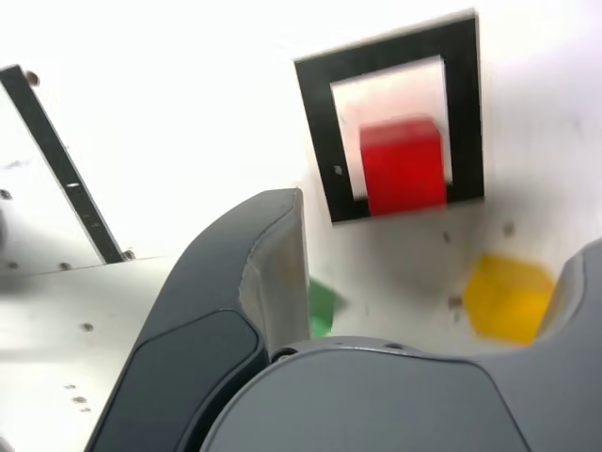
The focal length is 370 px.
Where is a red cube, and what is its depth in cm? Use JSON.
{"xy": [403, 166], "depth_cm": 18.4}
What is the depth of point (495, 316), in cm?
23.6
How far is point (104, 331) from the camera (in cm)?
33.6
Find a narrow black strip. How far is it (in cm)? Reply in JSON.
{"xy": [58, 160], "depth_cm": 25.9}
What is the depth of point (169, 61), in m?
0.217
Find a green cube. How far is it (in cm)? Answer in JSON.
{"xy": [323, 305], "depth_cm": 27.2}
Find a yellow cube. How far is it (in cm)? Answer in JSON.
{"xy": [505, 296], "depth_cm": 23.8}
